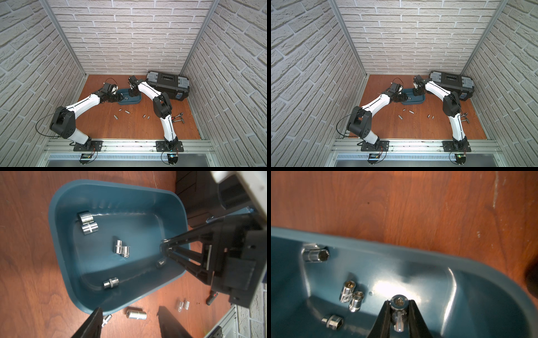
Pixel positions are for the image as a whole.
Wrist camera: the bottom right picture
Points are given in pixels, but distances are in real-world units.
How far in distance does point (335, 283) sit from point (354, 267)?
0.172ft

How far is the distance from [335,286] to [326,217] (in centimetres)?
12.0

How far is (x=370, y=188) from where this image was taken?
0.472 ft

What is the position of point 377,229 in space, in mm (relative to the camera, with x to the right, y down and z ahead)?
(-38, -37, 153)

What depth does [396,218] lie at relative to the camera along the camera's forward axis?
0.144m

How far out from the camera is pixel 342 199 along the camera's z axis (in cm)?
15.6

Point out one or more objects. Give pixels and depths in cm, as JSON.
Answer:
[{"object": "chrome socket", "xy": [399, 320], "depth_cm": 7.8}]

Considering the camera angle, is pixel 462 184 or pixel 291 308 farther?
pixel 291 308

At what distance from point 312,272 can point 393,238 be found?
163 millimetres

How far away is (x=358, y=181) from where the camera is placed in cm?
14.6

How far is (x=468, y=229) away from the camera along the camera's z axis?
0.127 metres

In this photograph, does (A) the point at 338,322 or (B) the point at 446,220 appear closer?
(B) the point at 446,220

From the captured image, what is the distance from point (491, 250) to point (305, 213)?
31.4cm

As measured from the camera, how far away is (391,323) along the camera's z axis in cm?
8.8

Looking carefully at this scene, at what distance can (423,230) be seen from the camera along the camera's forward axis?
139mm

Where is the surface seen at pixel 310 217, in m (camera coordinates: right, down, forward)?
(-0.171, -0.062, 0.175)

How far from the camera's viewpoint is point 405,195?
0.136 metres
